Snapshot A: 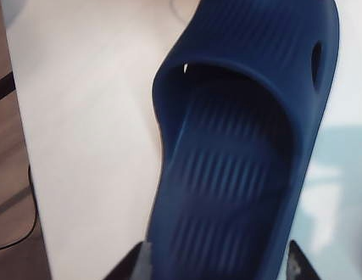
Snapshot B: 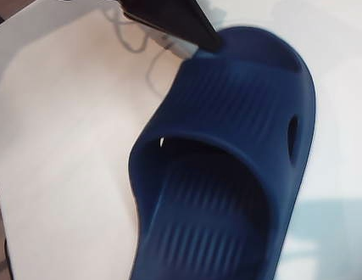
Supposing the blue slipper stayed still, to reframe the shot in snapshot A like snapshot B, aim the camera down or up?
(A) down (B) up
(B) up
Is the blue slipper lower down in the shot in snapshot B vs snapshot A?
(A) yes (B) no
(A) yes
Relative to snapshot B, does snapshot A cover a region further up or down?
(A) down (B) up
(A) down
